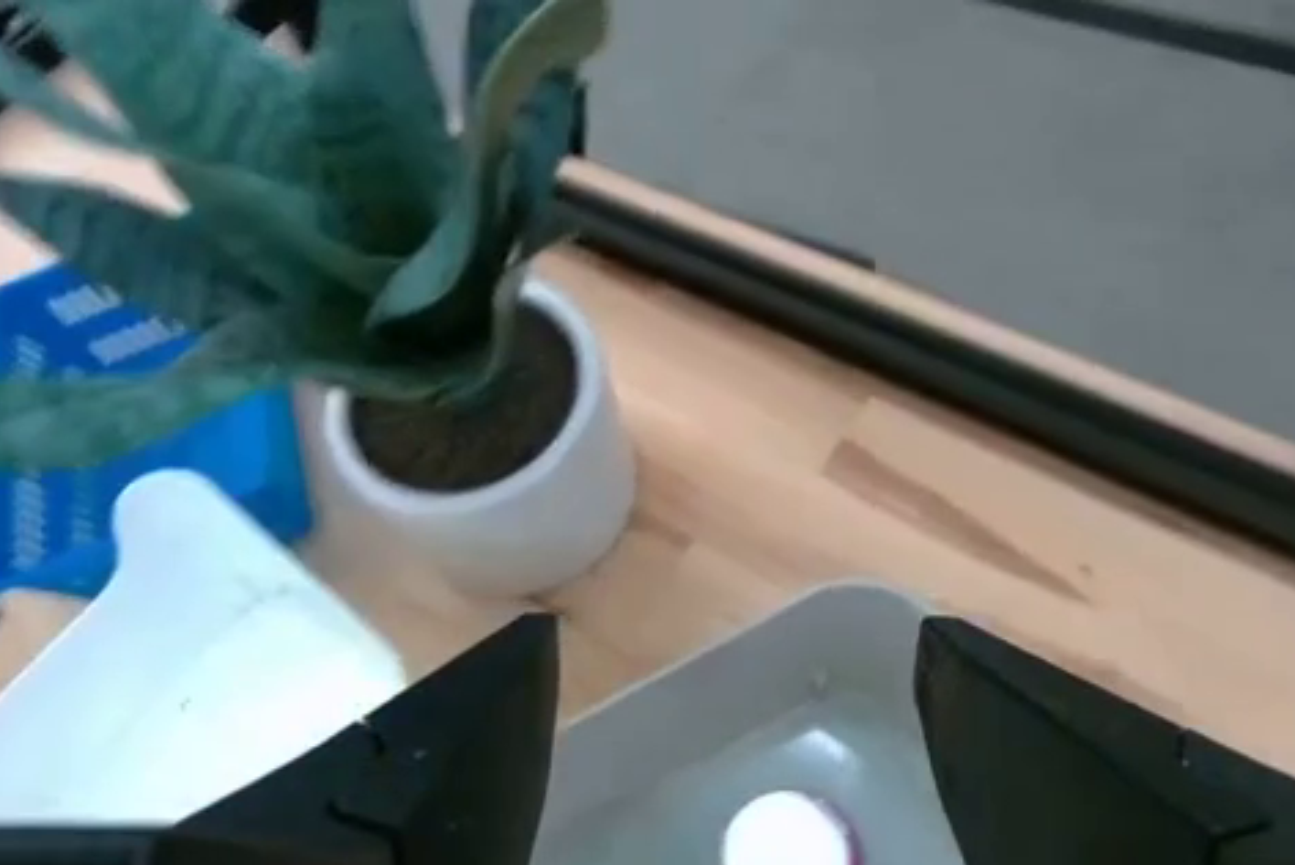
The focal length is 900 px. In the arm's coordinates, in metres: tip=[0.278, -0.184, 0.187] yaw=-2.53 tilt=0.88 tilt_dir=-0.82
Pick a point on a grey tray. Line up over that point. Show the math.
Grey tray: pixel (849, 646)
Where the gripper would land: (780, 802)
Error right in the picture ≈ 0.021 m
Error up in the picture ≈ 0.055 m
Picture right, in the arm's axes = (cos(yaw), sin(yaw)) = (cos(-2.53), sin(-2.53)) = (-0.819, -0.574)
Picture up, in the arm's axes = (-sin(yaw), cos(yaw)) = (0.574, -0.819)
Move = error right * picture right + error up * picture up = 0.021 * (-0.819, -0.574) + 0.055 * (0.574, -0.819) = (0.014, -0.057) m
Target = tip + move = (0.278, -0.184) + (0.014, -0.057) = (0.292, -0.241) m
Length of the move = sqrt(0.014^2 + (-0.057)^2) = 0.059 m
Lined up before moving (within 0.02 m)? 0.059 >= 0.02, so no
